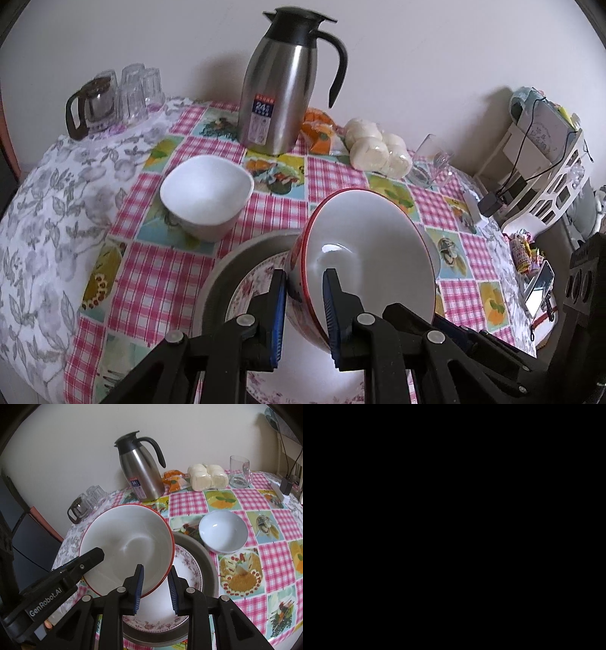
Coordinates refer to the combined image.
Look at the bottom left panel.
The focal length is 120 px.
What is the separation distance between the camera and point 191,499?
36.6 centimetres

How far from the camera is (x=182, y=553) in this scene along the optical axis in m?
0.218

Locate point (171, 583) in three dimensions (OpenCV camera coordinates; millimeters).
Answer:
(15, 40, 95)

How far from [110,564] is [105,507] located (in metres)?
0.475

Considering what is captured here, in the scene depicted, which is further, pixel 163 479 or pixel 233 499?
pixel 163 479

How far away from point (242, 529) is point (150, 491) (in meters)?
0.332

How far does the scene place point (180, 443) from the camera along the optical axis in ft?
1.281

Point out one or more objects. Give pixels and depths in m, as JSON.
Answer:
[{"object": "round white bowl", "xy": [223, 531], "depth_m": 0.247}]

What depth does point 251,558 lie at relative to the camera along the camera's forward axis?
0.649 feet

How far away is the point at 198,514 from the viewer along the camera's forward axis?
0.323 metres

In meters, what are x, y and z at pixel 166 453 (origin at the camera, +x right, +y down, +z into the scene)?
(0.059, -0.395, 0.442)

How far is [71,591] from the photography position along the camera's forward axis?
0.204ft

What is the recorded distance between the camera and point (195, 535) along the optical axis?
0.948 feet

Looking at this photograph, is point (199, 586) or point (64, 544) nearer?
point (199, 586)

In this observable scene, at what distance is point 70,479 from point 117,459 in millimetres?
403

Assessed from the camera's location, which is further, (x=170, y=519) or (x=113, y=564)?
(x=170, y=519)

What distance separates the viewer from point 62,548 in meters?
0.502

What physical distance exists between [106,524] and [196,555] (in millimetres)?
161
